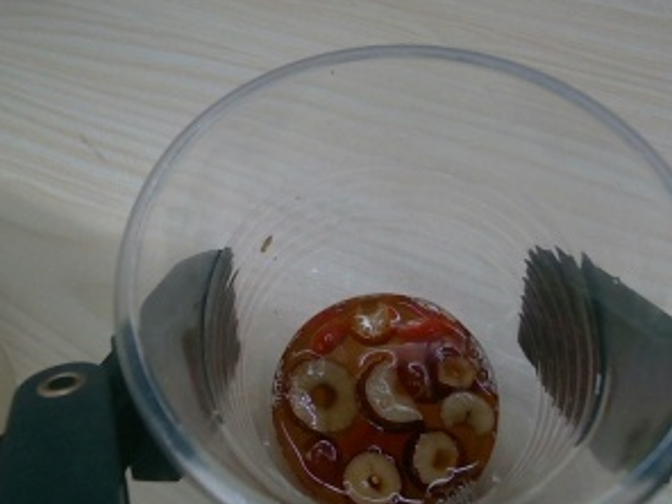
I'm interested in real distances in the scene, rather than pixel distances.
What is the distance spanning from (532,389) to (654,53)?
0.587ft

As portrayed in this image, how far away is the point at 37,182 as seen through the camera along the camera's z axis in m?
0.193

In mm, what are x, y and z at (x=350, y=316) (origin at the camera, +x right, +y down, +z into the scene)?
(4, 17, 127)

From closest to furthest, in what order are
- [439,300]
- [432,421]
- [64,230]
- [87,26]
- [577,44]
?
[432,421], [439,300], [64,230], [577,44], [87,26]

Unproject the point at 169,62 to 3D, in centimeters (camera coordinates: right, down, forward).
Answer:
(-7.9, -9.0, 23.2)

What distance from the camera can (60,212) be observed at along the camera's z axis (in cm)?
18.4

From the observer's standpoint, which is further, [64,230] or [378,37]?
[378,37]

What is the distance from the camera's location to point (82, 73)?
0.756ft

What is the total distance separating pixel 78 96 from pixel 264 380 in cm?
16.7

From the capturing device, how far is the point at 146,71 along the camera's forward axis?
229mm

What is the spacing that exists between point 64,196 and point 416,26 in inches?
7.00

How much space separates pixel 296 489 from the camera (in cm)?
11.3

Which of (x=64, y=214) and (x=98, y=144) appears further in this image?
(x=98, y=144)

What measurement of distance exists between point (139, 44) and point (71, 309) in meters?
0.146

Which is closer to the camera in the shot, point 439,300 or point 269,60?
point 439,300

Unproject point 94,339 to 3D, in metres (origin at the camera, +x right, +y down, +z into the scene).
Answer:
(-0.076, 0.028, 0.155)

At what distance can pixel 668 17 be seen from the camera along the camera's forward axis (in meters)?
0.239

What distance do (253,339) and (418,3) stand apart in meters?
0.198

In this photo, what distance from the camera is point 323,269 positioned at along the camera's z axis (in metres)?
0.166

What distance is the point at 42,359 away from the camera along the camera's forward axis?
0.152m

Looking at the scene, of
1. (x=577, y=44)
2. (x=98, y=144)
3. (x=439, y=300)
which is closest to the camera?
(x=439, y=300)

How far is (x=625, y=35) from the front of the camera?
0.761 ft

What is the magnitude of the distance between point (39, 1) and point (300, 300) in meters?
0.240
